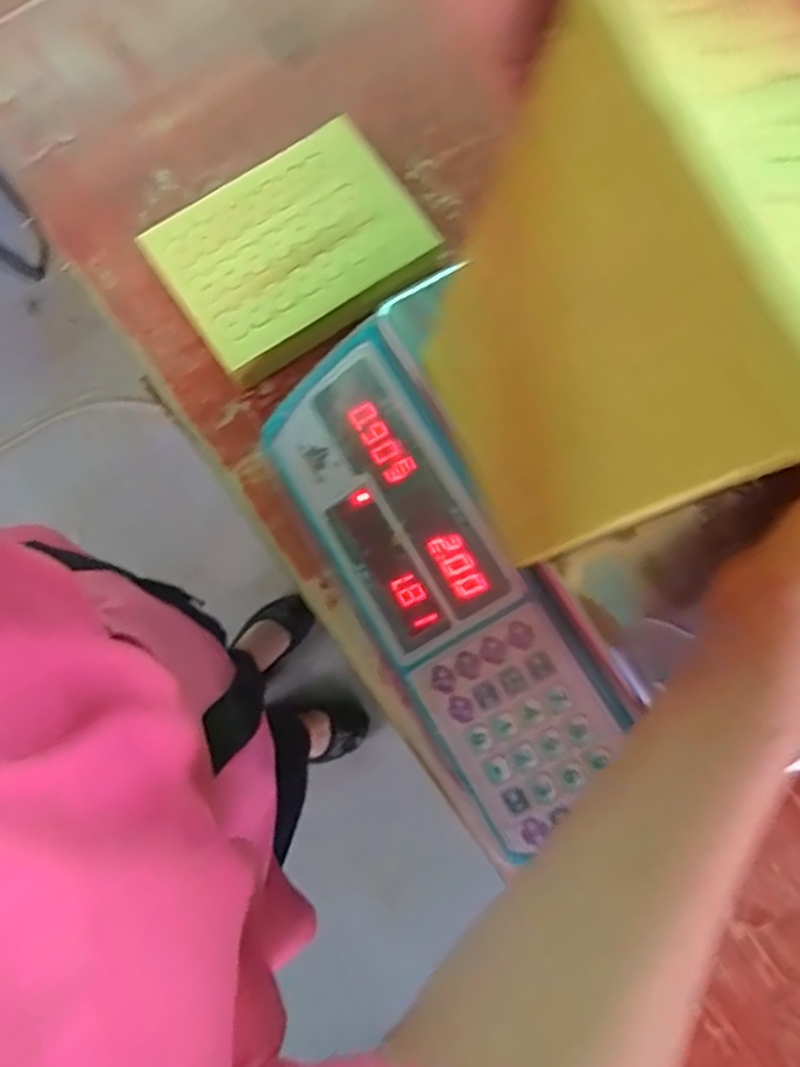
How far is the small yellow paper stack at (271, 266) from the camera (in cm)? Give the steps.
Edges: (187, 318), (400, 182)
Physical size: about 17.0 cm
Size in pixels = sqrt((400 - 187)^2 + (318 - 182)^2) = 253 px
Focal length: about 720 px
Depth = focal length * physical size / size in pixels = 720 * 17.0 / 253 = 48.4 cm
